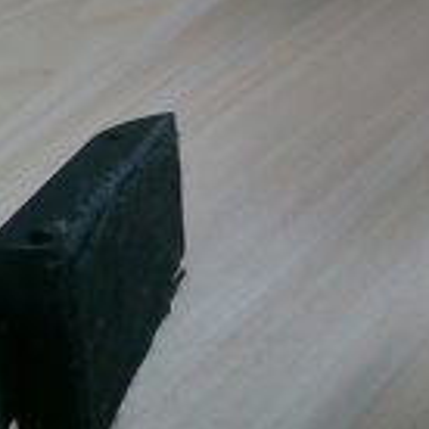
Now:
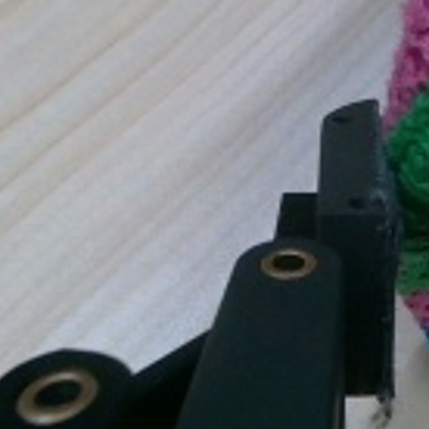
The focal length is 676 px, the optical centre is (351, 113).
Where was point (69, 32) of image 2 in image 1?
out of view
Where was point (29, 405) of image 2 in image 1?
on the gripper
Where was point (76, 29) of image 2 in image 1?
out of view
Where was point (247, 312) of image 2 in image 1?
on the gripper
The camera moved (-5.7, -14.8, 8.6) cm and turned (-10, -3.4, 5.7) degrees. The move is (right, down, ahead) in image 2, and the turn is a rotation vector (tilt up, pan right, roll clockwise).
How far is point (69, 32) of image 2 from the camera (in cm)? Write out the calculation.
Same point in image 1: out of view, so can't triangulate
Estimated depth ≈ 19.2 cm
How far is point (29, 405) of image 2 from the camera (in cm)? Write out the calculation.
Same point in image 1: it moves with the camera, so can't triangulate
Estimated depth ≈ 5.6 cm
